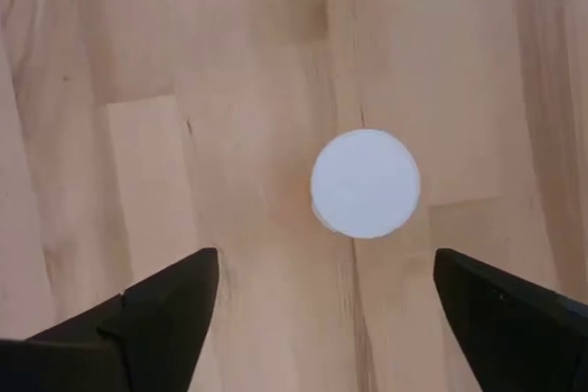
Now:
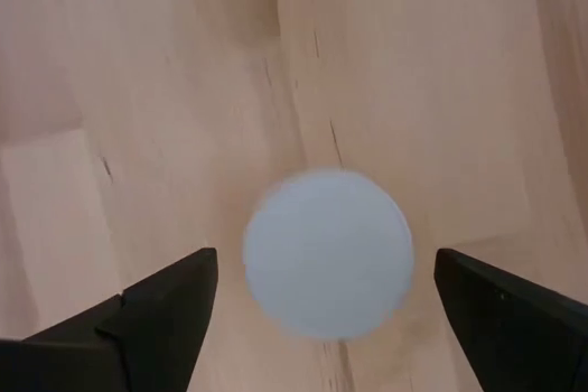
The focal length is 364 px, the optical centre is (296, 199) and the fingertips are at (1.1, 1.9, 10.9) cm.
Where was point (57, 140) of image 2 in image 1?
[153, 102]
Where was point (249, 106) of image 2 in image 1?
[299, 88]
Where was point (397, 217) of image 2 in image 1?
[411, 163]
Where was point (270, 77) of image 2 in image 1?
[317, 67]
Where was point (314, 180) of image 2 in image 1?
[355, 137]
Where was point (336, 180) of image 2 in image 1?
[371, 137]
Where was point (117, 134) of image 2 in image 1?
[199, 103]
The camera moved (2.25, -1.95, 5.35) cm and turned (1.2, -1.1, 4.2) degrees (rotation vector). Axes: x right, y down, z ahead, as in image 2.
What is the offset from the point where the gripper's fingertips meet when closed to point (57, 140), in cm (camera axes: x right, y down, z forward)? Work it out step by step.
In image 1: (153, 102)
Lens distortion: small
Corrected for the turn = (153, 102) rotated by (-1.2, 1.1, -4.2) degrees = (155, 121)
Parallax in x = 155 - 57 = 98 px
Pixels from centre = 155 - 296 = -141 px
Depth = (focal length × move right - pixels from centre × move ahead) / parallax = (364 × 2.25 - (-141) × 5.35) / 98 = (819 - (-754.35)) / 98 = 1573.35 / 98 = 16.1 cm
Right of the camera = (x - centre x) × depth / focal length = (57 - 296) × 16.1 / 364 = -10.6 cm
Down from the camera = (y - centre y) × depth / focal length = (140 - 199) × 16.1 / 364 = -2.6 cm
From the fingertips = (right, down, depth) - fingertips = (-10.6, -2.6, 16.1) - (1.1, 1.9, 10.9) = (-11.7, -4.5, 5.2) cm
Between the fingers? no
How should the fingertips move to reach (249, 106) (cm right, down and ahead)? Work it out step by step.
In image 1: (299, 88)
Lens distortion: small
Corrected for the turn = (299, 88) rotated by (-1.2, 1.1, -4.2) degrees = (298, 96)
Parallax in x = 298 - 249 = 49 px
Pixels from centre = 298 - 296 = 2 px
Depth = (focal length × move right - pixels from centre × move ahead) / parallax = (364 × 2.25 - 2 × 5.35) / 49 = (819 - 10.7) / 49 = 808.3 / 49 = 16.5 cm
Right of the camera = (x - centre x) × depth / focal length = (249 - 296) × 16.5 / 364 = -2.1 cm
Down from the camera = (y - centre y) × depth / focal length = (106 - 199) × 16.5 / 364 = -4.2 cm
From the fingertips = (right, down, depth) - fingertips = (-2.1, -4.2, 16.5) - (1.1, 1.9, 10.9) = (-3.2, -6.1, 5.6) cm
Between the fingers? no
